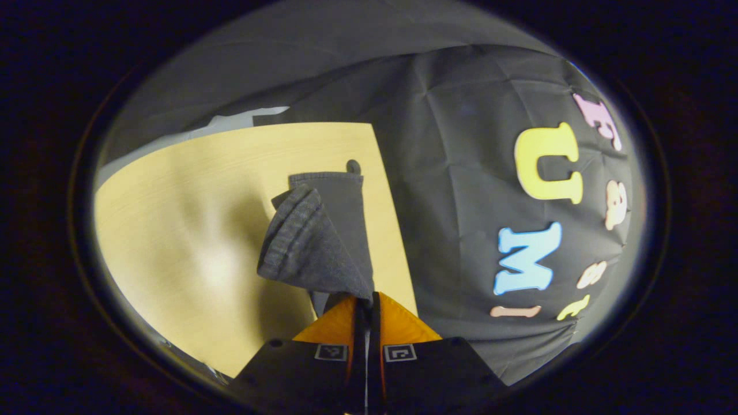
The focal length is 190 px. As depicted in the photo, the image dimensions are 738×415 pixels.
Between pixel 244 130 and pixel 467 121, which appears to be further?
pixel 467 121

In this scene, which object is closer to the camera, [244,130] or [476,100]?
[244,130]

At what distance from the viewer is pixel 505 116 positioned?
479mm

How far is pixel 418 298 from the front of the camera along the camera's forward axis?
1017mm

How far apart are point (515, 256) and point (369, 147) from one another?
0.809m

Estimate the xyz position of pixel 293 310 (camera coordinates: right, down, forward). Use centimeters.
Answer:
(-17.6, 26.5, 35.3)

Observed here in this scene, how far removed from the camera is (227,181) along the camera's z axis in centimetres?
27.4

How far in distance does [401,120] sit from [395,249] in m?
0.658

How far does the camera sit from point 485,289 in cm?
72.2

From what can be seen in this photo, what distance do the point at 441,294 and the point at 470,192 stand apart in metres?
0.670

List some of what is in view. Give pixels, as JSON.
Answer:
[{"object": "light wooden table", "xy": [189, 230]}]

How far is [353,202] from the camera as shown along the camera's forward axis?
53.3cm

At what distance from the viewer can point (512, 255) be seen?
60.4 centimetres

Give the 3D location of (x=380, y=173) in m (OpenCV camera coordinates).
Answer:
(0.047, -0.163, 0.670)

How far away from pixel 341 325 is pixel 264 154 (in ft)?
1.273

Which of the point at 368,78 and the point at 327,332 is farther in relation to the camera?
the point at 368,78

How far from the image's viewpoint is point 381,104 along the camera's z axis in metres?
0.781

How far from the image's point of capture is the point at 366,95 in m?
0.798
